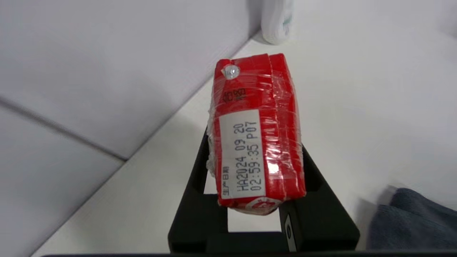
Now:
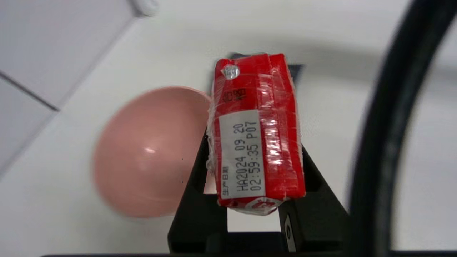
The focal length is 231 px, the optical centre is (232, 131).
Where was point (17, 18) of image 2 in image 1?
[120, 58]
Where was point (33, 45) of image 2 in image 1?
[127, 90]
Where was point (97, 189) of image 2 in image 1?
out of view
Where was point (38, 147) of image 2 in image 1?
[100, 204]
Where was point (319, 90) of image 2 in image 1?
out of view
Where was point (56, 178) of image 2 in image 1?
out of view
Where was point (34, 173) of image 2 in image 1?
[91, 246]
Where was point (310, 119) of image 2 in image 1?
out of view
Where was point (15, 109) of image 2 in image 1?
[85, 164]
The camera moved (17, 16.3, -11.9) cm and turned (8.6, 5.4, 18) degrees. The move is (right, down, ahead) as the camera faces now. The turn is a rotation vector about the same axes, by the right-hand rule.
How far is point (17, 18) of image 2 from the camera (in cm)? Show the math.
In image 1: (120, 58)
Lens distortion: small
Without the rotation = (120, 58) rotated by (-8.6, -5.4, -18) degrees = (83, 133)
Parallax in y = 133 - 18 = 115 px
Pixels from centre = 133 - 131 = 2 px
Depth = (focal length * move down - pixels from centre * move ahead) / parallax = (231 * 16.3 - 2 * (-11.9)) / 115 = (3765.3 - (-23.8)) / 115 = 3789.1 / 115 = 32.9 cm
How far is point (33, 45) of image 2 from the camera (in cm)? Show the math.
In image 1: (127, 90)
Lens distortion: small
Without the rotation = (127, 90) rotated by (-8.6, -5.4, -18) degrees = (98, 163)
Parallax in y = 163 - 45 = 118 px
Pixels from centre = 163 - 131 = 32 px
Depth = (focal length * move down - pixels from centre * move ahead) / parallax = (231 * 16.3 - 32 * (-11.9)) / 118 = (3765.3 - (-380.8)) / 118 = 4146.1 / 118 = 35.1 cm
